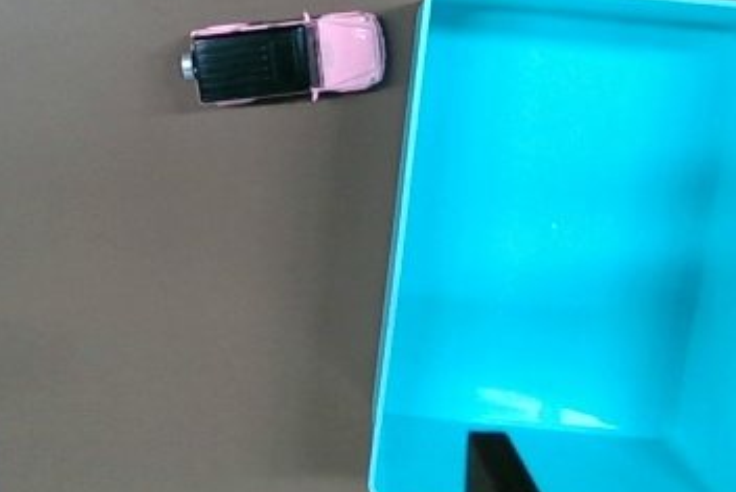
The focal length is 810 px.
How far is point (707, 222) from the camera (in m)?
0.546
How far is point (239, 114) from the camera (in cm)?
56.2
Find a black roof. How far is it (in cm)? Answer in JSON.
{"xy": [239, 63], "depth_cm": 51.8}
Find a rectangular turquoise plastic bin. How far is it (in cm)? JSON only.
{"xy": [615, 166], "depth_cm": 55.3}
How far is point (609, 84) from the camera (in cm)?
54.6
